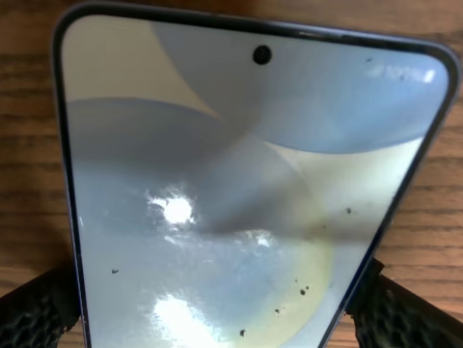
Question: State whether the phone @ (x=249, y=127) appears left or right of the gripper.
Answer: right

